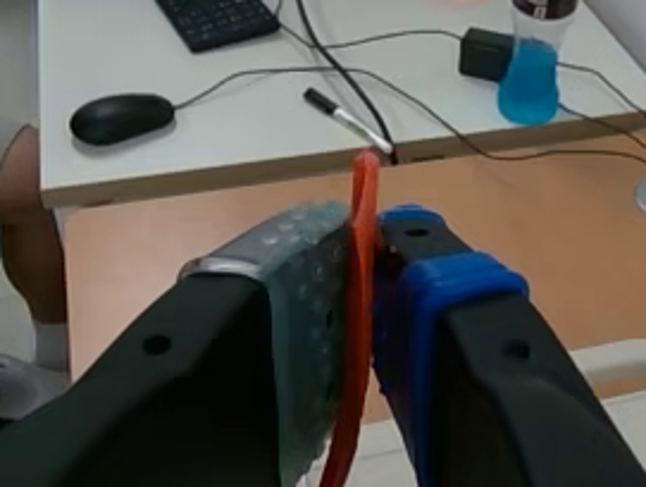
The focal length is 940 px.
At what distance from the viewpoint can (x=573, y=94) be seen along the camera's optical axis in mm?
1049

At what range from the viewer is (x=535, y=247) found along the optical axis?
0.881m

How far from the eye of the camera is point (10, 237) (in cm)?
131.0

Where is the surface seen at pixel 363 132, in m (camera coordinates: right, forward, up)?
(0.045, 0.994, 0.118)

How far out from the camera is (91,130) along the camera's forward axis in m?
0.974

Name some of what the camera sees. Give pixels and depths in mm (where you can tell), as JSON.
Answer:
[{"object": "mouse", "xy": [120, 118], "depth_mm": 981}, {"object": "orange handle", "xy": [351, 368]}, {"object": "desk", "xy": [396, 103], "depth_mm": 1033}]

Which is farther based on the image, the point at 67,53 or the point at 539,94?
the point at 67,53

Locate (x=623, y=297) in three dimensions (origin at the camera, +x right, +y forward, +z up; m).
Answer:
(0.275, 0.830, -0.049)

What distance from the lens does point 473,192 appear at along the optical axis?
94.0 cm

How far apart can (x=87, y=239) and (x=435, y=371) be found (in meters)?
0.826

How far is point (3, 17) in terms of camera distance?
8.279 ft

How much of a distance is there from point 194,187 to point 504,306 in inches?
34.53

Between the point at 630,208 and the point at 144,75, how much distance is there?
1.821ft

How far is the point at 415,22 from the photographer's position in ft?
3.810

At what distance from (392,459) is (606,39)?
32.84 inches

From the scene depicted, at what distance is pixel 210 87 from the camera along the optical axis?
105.7 cm

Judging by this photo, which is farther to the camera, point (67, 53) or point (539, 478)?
point (67, 53)

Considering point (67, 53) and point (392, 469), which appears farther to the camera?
point (67, 53)
